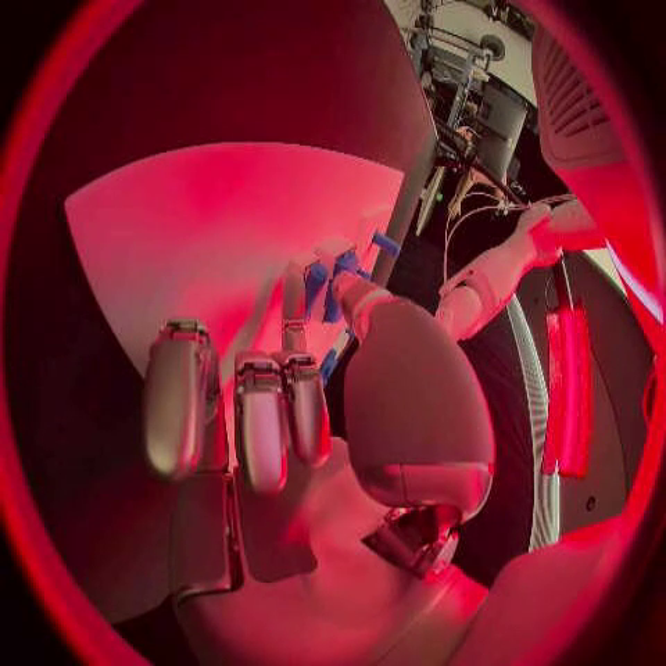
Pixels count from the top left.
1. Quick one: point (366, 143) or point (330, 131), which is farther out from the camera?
Looks like point (366, 143).
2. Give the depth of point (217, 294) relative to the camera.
Depth: 0.09 meters.
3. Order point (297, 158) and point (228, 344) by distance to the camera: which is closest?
The closer one is point (297, 158).
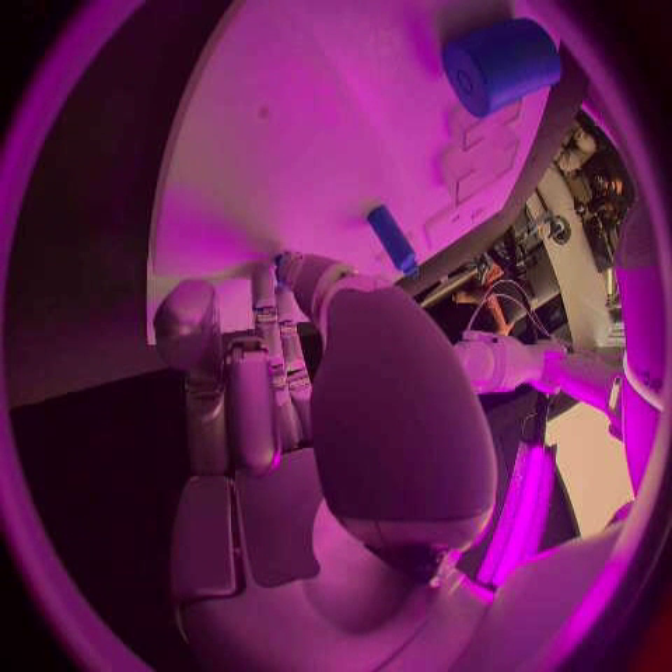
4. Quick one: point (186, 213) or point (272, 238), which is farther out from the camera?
Looks like point (272, 238).
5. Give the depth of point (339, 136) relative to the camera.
Depth: 0.07 meters.
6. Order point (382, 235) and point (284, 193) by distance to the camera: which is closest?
The closer one is point (284, 193).
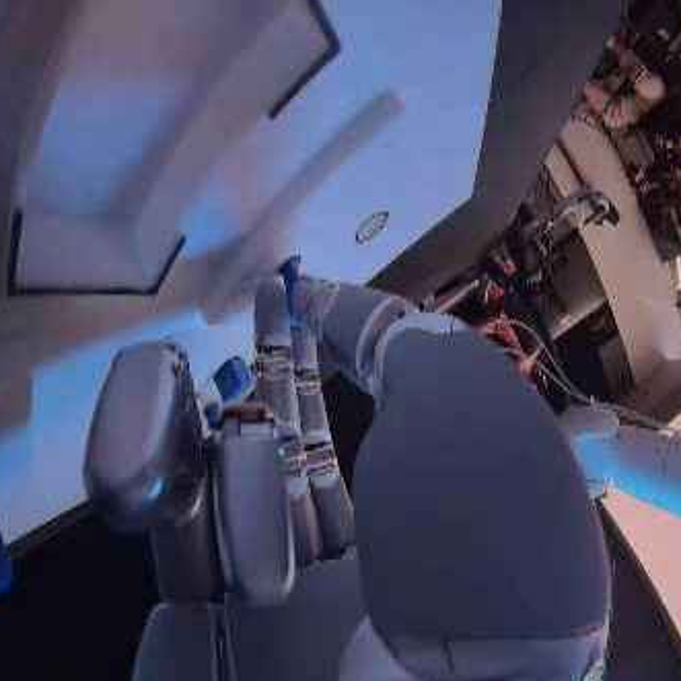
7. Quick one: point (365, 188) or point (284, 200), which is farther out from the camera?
Looks like point (365, 188).
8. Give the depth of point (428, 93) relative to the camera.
Depth: 0.09 meters.
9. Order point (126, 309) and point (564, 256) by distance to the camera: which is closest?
The closer one is point (126, 309).
